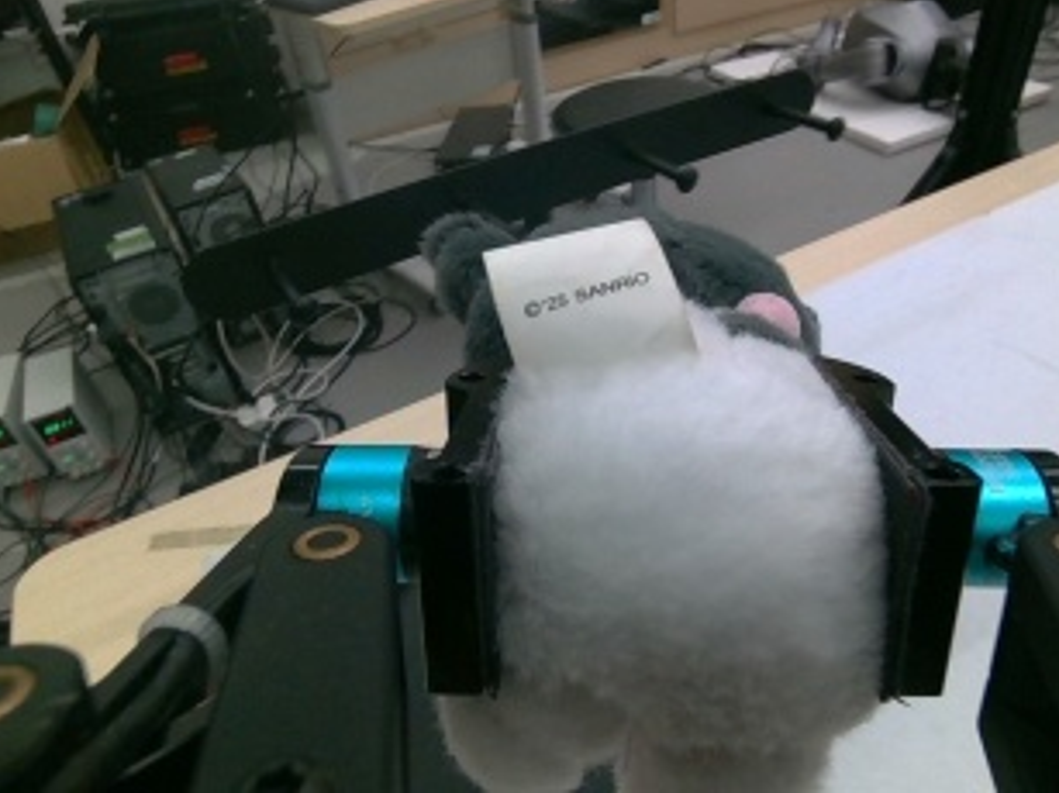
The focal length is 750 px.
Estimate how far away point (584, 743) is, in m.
0.080
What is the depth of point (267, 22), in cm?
231.4
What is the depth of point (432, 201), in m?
0.250
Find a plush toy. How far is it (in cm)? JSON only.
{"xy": [688, 505], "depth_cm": 7.3}
